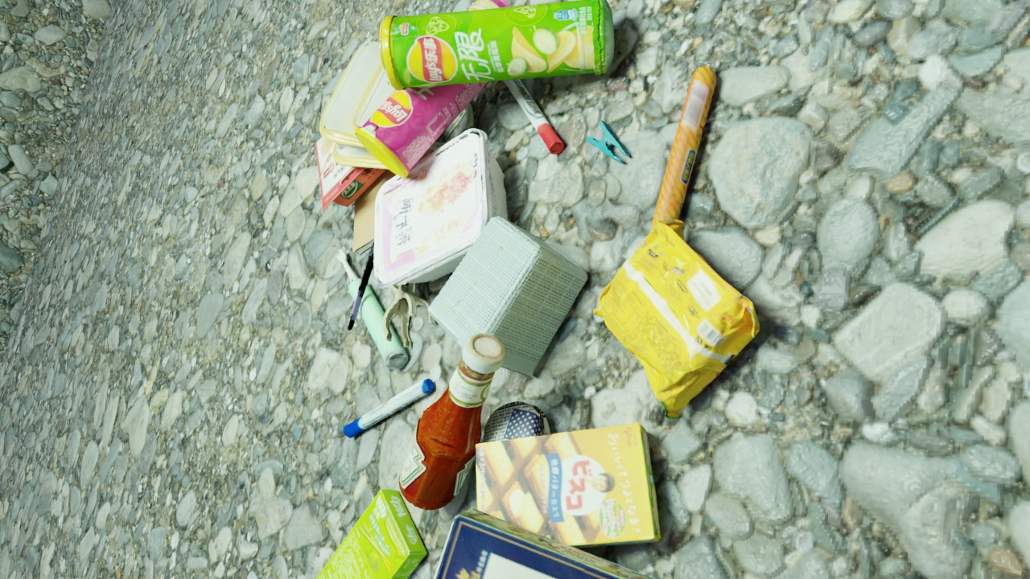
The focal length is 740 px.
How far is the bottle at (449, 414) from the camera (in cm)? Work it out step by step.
Opposite edges: (484, 333), (421, 509)
True size ≈ 16.5 cm
Apparent size = √((484 − 421)² + (509 − 333)²) = 187 px
Depth = focal length × true size / apparent size = 740 × 16.5 / 187 = 65.3 cm
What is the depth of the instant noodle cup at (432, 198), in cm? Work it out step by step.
Opposite edges: (374, 254), (502, 171)
True size ≈ 16.4 cm
Apparent size = √((502 − 374)² + (254 − 171)²) = 153 px
Depth = focal length × true size / apparent size = 740 × 16.4 / 153 = 79.3 cm
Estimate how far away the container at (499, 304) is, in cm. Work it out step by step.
Opposite edges: (523, 230), (460, 345)
True size ≈ 12.1 cm
Apparent size = √((523 − 460)² + (345 − 230)²) = 131 px
Depth = focal length × true size / apparent size = 740 × 12.1 / 131 = 68.4 cm
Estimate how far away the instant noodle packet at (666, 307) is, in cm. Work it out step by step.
Opposite edges: (622, 265), (722, 370)
True size ≈ 11.3 cm
Apparent size = √((722 − 622)² + (370 − 265)²) = 145 px
Depth = focal length × true size / apparent size = 740 × 11.3 / 145 = 57.7 cm
